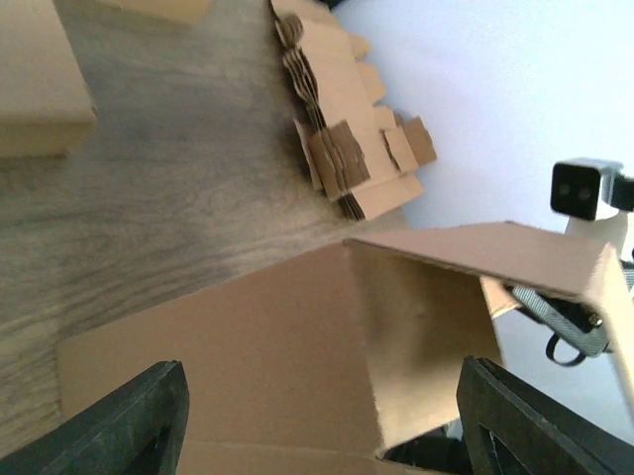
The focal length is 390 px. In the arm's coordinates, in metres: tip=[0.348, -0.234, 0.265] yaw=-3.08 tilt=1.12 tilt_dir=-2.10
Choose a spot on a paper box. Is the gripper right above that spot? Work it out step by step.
Paper box: at (360, 360)
Spot straight below the gripper: (23, 400)
Error right in the picture ≈ 0.018 m
Error up in the picture ≈ 0.006 m
Picture right, in the arm's axes = (cos(yaw), sin(yaw)) = (cos(-3.08), sin(-3.08)) = (-0.998, -0.062)
Picture up, in the arm's axes = (-sin(yaw), cos(yaw)) = (0.062, -0.998)
Move = error right · picture right + error up · picture up = 0.018 · (-0.998, -0.062) + 0.006 · (0.062, -0.998) = (-0.018, -0.007) m
Goal = tip + move = (0.348, -0.234) + (-0.018, -0.007) = (0.330, -0.241) m
Distance to move = √((-0.018)² + (-0.007)²) = 0.019 m
Lined up (within 0.02 m)? 0.019 < 0.02, so yes
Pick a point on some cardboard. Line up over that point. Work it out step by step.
Cardboard: at (47, 114)
Spot straight below the gripper: (23, 400)
Error right in the picture ≈ -0.047 m, after correcting for the viewing angle (in raw pixels, the point is right of the landing spot)
Error up in the picture ≈ 0.169 m
Picture right, in the arm's axes = (cos(yaw), sin(yaw)) = (cos(-3.08), sin(-3.08)) = (-0.998, -0.062)
Picture up, in the arm's axes = (-sin(yaw), cos(yaw)) = (0.062, -0.998)
Move = error right · picture right + error up · picture up = -0.047 · (-0.998, -0.062) + 0.169 · (0.062, -0.998) = (0.057, -0.166) m
Goal = tip + move = (0.348, -0.234) + (0.057, -0.166) = (0.405, -0.400) m
Distance to move = √(0.057² + (-0.166)²) = 0.176 m
Lined up already (within 0.02 m)? 0.176 ≥ 0.02, so no
